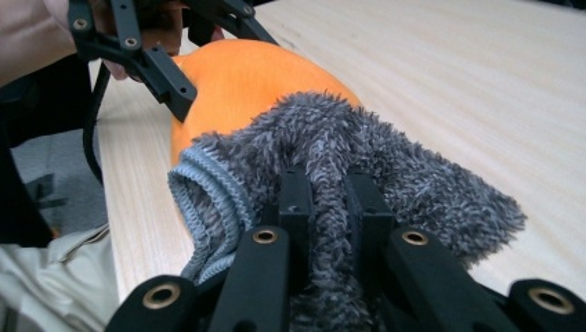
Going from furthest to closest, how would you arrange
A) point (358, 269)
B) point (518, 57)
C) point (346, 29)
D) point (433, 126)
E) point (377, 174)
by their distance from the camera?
1. point (346, 29)
2. point (518, 57)
3. point (433, 126)
4. point (377, 174)
5. point (358, 269)

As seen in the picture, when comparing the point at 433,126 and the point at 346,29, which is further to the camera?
the point at 346,29

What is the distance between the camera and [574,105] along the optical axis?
267 millimetres

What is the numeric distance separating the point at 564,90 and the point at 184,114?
34.3cm

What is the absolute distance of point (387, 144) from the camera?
0.102 meters

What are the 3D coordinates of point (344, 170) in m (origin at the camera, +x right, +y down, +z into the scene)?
(0.017, 0.002, 0.095)

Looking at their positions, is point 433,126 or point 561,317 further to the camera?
point 433,126

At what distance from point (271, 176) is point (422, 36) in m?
0.392

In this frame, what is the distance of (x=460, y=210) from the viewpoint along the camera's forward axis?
90mm

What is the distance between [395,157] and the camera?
10.1 centimetres

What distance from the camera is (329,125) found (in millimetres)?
103

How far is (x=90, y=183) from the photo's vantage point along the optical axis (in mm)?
1305

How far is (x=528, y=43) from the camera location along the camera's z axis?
355mm

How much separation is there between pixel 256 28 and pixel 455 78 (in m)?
0.235

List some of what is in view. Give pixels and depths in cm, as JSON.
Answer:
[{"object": "grey cloth", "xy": [346, 154], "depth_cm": 9.8}]

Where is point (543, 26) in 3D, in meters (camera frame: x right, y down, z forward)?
(0.319, -0.176, 0.379)

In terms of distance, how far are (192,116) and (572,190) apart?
251mm

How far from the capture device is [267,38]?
0.187m
